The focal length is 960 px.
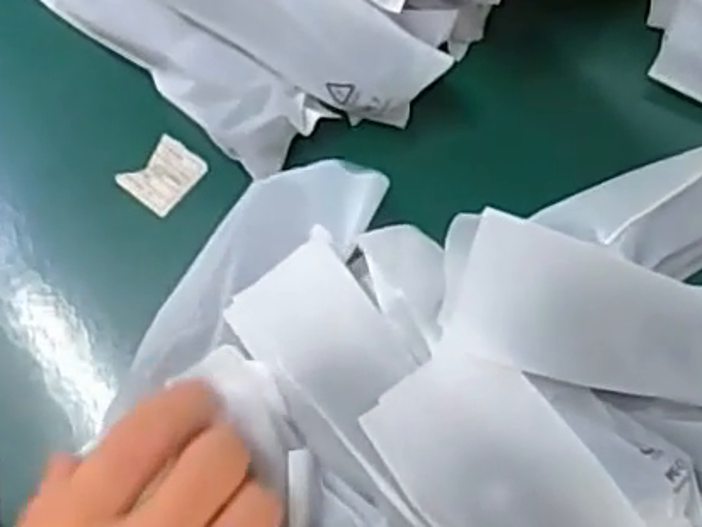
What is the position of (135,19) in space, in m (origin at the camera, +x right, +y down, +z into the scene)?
(-0.088, -0.099, 0.399)

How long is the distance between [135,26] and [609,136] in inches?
8.02

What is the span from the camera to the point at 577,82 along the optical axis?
1.349ft

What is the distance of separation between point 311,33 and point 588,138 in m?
0.128

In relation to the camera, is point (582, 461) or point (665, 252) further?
point (665, 252)

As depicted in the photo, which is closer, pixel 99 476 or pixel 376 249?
pixel 99 476

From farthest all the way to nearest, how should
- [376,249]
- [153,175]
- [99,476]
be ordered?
[153,175], [376,249], [99,476]

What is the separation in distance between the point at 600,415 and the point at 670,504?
0.037 meters

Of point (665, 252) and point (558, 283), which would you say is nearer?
point (558, 283)

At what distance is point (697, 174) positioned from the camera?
359mm

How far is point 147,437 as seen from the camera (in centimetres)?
29.6

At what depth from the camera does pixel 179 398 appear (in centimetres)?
31.1

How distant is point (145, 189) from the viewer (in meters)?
0.406

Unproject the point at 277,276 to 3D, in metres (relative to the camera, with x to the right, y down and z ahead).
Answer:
(-0.026, 0.005, 0.345)

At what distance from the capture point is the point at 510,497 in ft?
1.003

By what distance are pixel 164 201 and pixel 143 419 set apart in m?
0.130

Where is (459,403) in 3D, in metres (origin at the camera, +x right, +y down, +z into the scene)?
(0.036, 0.047, 0.318)

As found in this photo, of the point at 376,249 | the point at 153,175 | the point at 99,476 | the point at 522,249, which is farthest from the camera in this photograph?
the point at 153,175

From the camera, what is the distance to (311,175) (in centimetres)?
37.9

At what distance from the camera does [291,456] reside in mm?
327

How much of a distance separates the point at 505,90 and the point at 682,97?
0.075 m

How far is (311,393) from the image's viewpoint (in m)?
0.325

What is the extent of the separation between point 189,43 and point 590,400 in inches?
8.27
